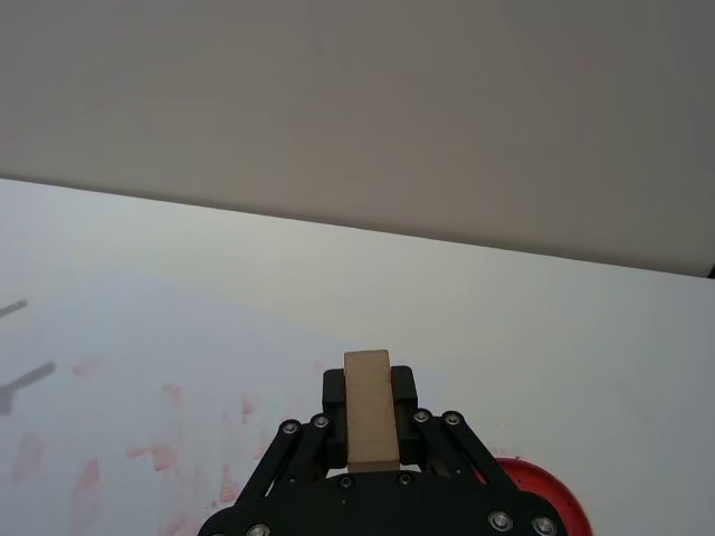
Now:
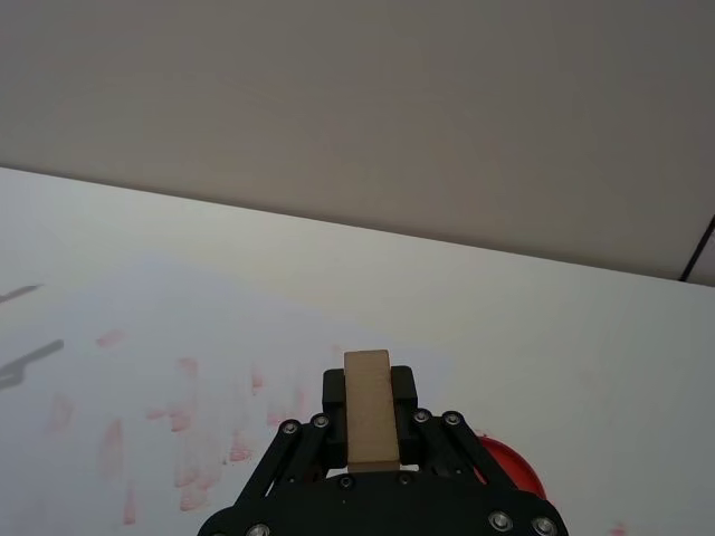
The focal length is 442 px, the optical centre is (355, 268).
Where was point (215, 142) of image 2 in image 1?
[198, 141]
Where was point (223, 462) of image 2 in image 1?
[213, 504]
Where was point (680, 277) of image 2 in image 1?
[709, 274]
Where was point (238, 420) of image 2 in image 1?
[229, 454]
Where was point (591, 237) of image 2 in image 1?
[609, 232]
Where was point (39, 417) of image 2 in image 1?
[5, 458]
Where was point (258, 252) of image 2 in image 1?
[248, 260]
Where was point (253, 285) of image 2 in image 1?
[243, 297]
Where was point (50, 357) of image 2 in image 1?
[20, 387]
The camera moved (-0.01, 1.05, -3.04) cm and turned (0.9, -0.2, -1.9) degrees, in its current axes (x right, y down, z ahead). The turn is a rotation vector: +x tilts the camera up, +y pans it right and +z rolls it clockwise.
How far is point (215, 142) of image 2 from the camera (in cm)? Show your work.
In image 1: (198, 141)
Lens distortion: small
Without the rotation = (198, 141) rotated by (-0.9, 0.2, 1.9) degrees = (205, 144)
Disparity in x = 205 - 215 = -10 px
Pixels from centre = 205 - 355 = -150 px
Depth = (focal length × move right - pixels from centre × move ahead) / disparity = (442 × (-0.01) - (-150) × (-3.04)) / (-10) = (-4.42 - 456) / (-10) = -460.42 / (-10) = 46.0 cm
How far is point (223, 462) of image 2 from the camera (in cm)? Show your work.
In image 1: (213, 504)
Lens distortion: small
Without the rotation = (213, 504) rotated by (-0.9, 0.2, 1.9) degrees = (206, 508)
Disparity in y = 508 - 462 = 46 px
Pixels from centre = 508 - 268 = 240 px
Depth = (focal length × move down - pixels from centre × move ahead) / disparity = (442 × 1.05 - 240 × (-3.04)) / 46 = (464.1 - (-729.6)) / 46 = 1193.7 / 46 = 25.9 cm
